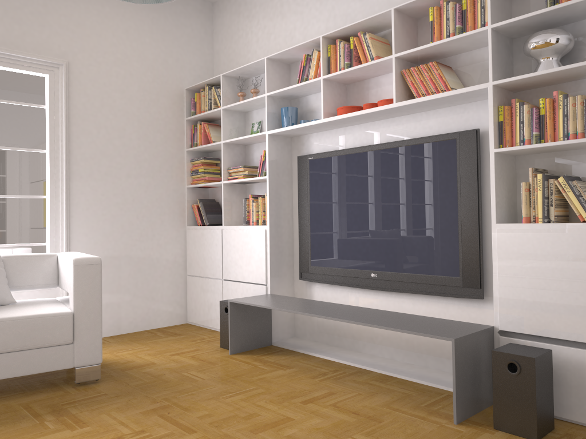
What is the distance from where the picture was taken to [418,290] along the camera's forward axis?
3506 mm

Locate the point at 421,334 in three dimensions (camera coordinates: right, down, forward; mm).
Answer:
(693, 676, 2736)

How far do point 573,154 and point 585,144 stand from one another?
0.67ft

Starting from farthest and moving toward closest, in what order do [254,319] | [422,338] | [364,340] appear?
[254,319]
[364,340]
[422,338]

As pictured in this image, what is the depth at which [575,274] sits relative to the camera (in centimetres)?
256

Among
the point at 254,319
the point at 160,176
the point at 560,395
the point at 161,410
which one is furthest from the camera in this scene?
the point at 160,176

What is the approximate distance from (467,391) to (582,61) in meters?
1.91

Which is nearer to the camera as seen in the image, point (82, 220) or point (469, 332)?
point (469, 332)

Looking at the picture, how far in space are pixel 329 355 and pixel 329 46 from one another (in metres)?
2.38

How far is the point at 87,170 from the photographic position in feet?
15.3

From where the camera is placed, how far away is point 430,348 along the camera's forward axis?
11.5 feet

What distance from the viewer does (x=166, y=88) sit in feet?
17.2

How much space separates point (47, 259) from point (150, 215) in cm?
140

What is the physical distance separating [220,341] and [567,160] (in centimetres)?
292

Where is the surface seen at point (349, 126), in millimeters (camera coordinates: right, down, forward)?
(450, -661, 4047)

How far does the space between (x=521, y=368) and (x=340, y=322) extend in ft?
6.05

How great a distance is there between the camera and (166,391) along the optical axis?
316 cm

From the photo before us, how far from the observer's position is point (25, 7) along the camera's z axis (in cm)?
434

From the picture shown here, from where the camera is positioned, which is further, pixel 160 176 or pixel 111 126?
pixel 160 176

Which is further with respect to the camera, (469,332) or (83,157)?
(83,157)

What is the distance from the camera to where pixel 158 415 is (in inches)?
109

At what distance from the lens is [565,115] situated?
2666mm

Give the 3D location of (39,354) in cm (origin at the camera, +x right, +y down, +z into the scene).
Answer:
(-158, 91, 316)
